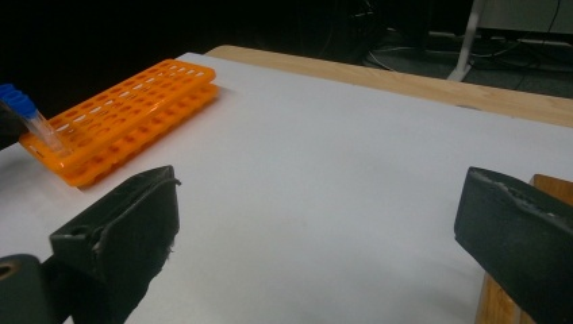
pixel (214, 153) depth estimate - 36.7 cm.
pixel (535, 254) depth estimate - 6.4 cm.
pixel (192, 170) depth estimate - 34.7 cm.
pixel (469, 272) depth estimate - 21.7 cm.
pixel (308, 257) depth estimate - 24.5 cm.
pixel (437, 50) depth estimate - 179.2 cm.
